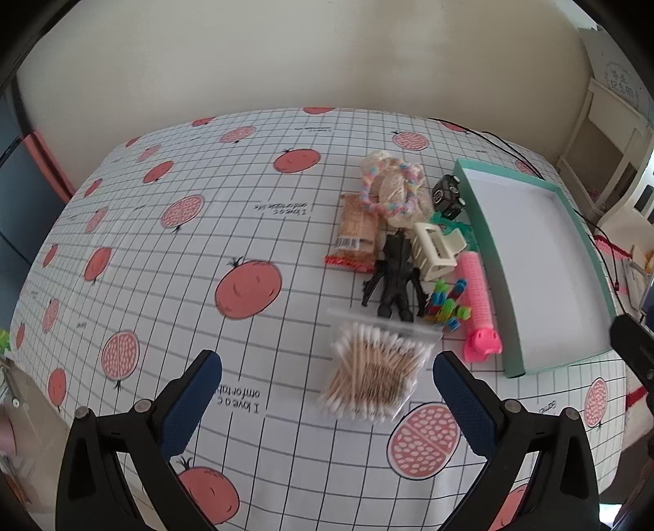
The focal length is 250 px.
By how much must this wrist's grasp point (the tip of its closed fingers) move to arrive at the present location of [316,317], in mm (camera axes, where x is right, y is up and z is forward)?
(-8, 2, 92)

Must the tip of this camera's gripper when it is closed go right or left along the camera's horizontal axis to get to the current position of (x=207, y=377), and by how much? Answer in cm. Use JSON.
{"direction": "left", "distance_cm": 5.0}

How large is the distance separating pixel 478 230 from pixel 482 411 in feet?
0.803

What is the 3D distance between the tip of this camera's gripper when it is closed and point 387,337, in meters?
0.063

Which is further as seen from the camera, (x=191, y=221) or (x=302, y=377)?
(x=191, y=221)

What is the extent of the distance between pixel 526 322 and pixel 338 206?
0.829 ft

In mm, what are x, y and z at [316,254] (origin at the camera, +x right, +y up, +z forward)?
(-9, 27, 255)

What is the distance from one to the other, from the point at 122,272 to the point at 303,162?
1.004 ft

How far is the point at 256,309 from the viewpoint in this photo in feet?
0.751

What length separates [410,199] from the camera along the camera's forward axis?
0.793 feet

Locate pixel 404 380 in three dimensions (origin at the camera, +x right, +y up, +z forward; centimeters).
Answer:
(5.5, -7.0, 16.2)

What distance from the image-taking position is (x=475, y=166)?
29.4cm

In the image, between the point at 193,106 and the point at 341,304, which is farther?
the point at 193,106

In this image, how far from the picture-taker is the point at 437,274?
0.745ft

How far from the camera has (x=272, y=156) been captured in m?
0.353

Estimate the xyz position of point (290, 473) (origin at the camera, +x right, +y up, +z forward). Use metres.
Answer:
(-0.029, -0.154, 0.156)

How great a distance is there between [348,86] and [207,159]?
0.352 metres

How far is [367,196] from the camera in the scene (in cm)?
24.9

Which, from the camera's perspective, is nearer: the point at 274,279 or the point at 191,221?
the point at 274,279

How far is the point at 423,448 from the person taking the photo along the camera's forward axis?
0.160m

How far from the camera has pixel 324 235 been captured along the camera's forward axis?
268 millimetres

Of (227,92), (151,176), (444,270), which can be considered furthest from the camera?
(227,92)

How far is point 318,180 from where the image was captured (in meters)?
0.315

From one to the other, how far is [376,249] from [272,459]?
20.9cm

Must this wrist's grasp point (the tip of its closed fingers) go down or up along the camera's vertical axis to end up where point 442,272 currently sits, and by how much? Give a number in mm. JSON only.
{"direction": "up", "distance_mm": 43}

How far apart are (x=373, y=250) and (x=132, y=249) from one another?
1.075 feet

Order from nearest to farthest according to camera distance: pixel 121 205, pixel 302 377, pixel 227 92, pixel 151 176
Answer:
pixel 302 377
pixel 121 205
pixel 151 176
pixel 227 92
